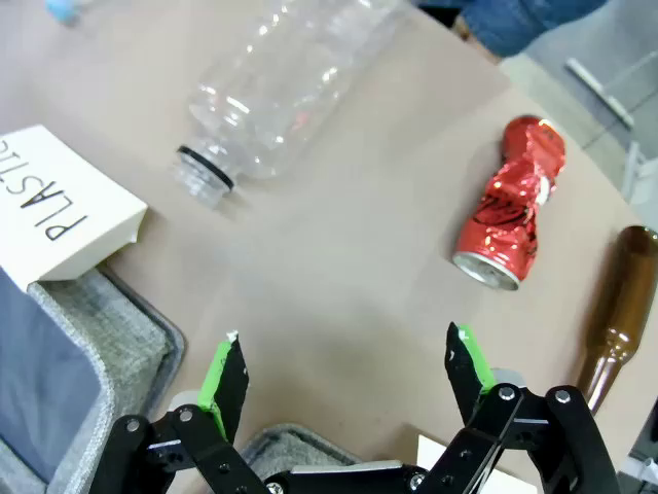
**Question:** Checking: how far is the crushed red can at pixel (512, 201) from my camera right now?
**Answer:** 23.2 centimetres.

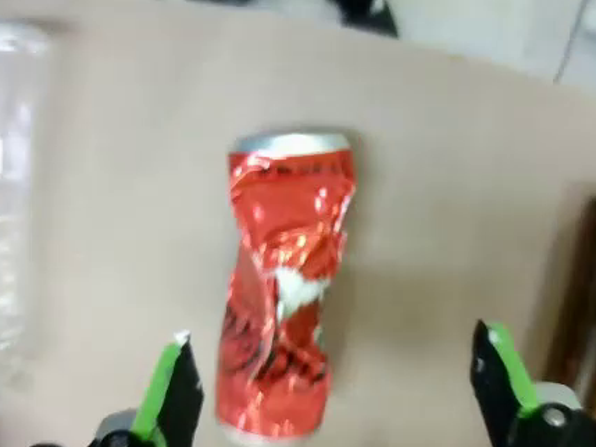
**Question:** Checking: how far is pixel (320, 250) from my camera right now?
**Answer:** 19.6 centimetres.

